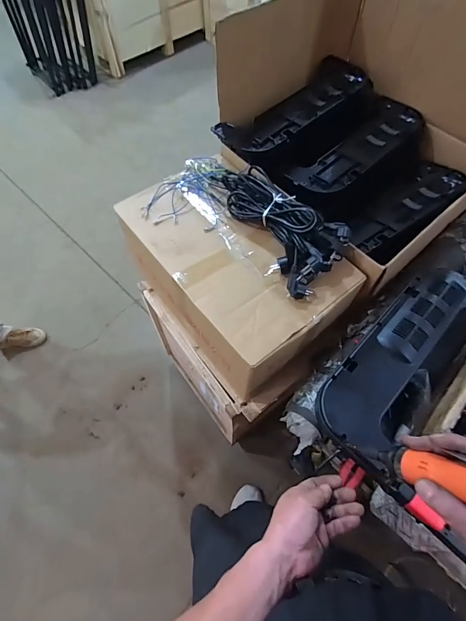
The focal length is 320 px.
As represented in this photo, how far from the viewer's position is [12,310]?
5.594 ft

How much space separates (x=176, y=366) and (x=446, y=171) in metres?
1.242

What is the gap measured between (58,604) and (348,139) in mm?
1955

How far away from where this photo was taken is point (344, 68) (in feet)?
3.104

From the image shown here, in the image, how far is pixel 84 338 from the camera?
168.5 cm

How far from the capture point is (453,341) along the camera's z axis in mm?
1025

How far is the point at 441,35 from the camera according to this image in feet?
2.794

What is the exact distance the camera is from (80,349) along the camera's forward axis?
1.660 metres

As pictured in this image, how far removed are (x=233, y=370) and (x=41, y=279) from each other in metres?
1.501

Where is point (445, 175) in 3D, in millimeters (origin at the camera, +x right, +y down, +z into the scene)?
(627, -400, 958)

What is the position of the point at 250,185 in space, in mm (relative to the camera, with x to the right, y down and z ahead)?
(40, -288, 745)

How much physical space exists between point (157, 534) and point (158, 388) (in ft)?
1.991

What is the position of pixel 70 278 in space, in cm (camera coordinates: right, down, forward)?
(-89.6, -17.5, 179.1)

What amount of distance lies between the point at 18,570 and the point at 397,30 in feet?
7.399

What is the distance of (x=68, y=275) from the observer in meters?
1.799

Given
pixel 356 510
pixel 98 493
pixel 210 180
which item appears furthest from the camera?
pixel 98 493

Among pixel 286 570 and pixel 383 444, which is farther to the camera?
pixel 383 444

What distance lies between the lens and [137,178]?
6.629ft

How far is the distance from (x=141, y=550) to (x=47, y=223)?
1.796m

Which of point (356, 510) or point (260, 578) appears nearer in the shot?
point (260, 578)

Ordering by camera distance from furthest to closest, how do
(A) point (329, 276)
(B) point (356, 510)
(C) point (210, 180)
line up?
1. (C) point (210, 180)
2. (A) point (329, 276)
3. (B) point (356, 510)

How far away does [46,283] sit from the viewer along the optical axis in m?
1.772
